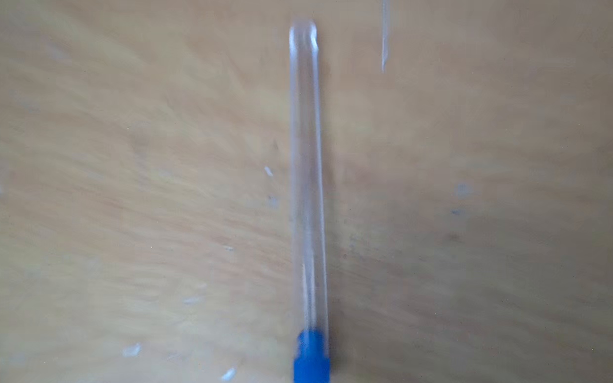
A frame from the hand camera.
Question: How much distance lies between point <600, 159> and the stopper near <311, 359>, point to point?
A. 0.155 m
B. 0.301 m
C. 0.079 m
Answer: A

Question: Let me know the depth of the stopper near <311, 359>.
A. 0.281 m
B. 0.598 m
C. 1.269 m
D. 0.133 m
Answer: D

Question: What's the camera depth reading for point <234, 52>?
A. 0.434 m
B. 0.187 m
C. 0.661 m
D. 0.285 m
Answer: B

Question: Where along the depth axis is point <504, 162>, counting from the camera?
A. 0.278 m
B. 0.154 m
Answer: B

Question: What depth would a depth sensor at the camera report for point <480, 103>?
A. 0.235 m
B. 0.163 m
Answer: B

